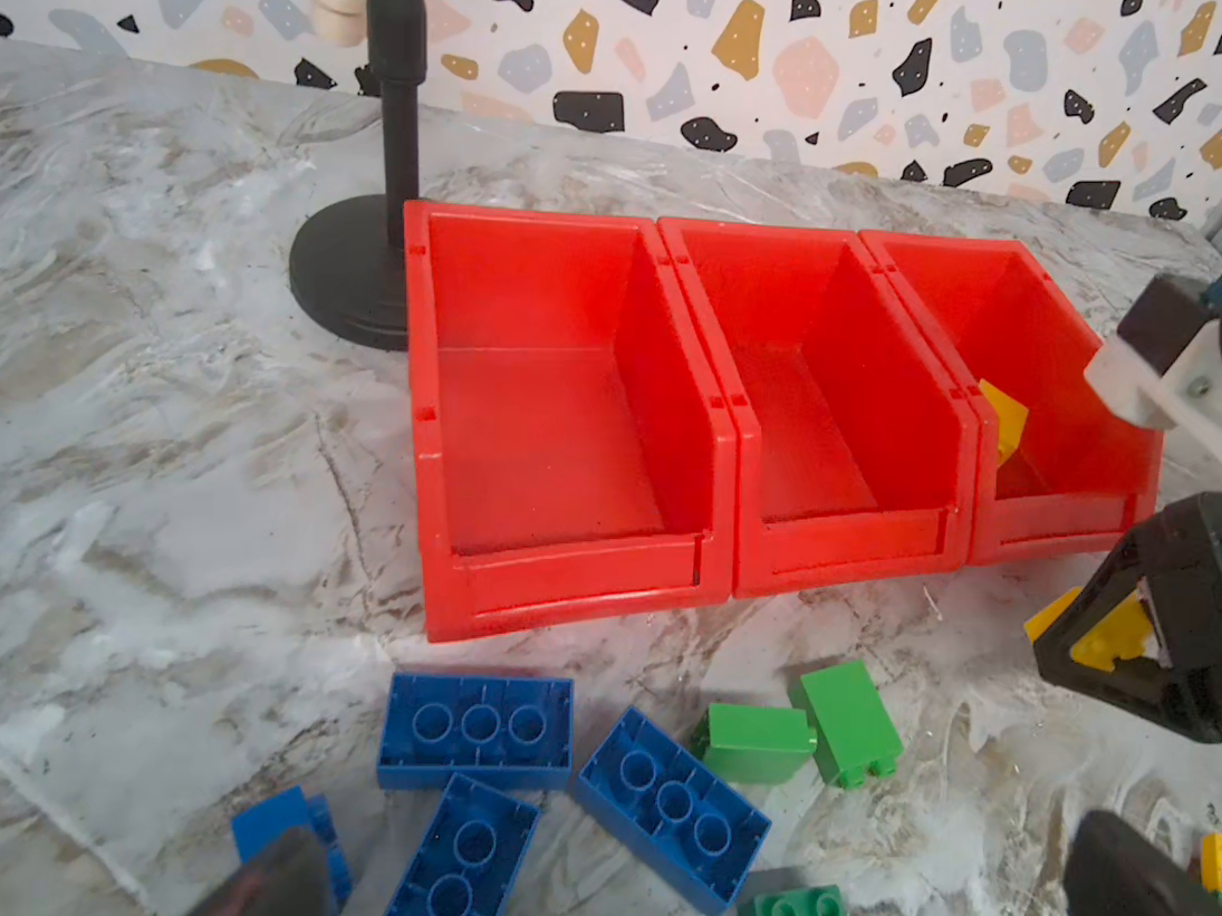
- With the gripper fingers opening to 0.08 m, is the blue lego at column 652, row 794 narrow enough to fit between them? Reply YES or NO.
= YES
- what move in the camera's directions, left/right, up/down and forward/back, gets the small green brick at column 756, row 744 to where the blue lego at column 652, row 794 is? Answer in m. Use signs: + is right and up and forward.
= -0.037, -0.015, -0.005
